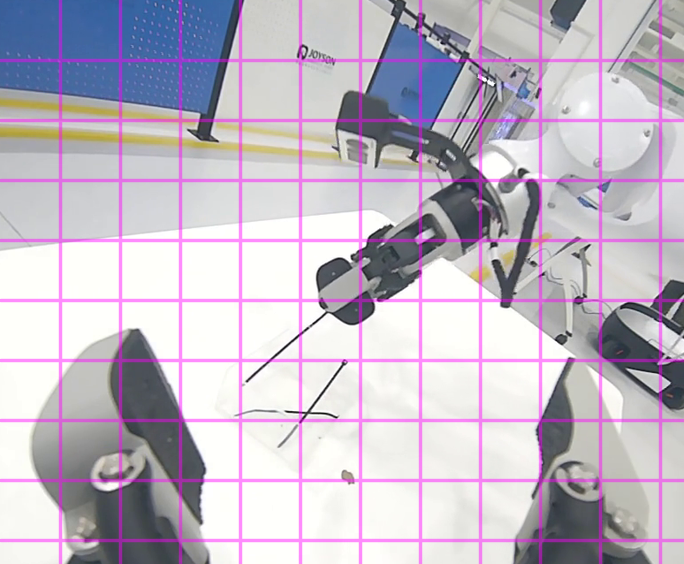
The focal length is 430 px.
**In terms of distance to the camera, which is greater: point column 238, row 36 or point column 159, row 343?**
point column 238, row 36

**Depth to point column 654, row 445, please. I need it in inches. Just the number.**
75.2

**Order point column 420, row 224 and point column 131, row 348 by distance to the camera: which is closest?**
point column 131, row 348

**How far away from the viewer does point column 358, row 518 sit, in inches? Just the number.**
11.7

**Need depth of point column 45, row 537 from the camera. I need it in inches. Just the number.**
8.3

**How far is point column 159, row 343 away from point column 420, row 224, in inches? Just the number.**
9.5

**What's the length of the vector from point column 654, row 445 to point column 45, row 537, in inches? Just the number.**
98.4

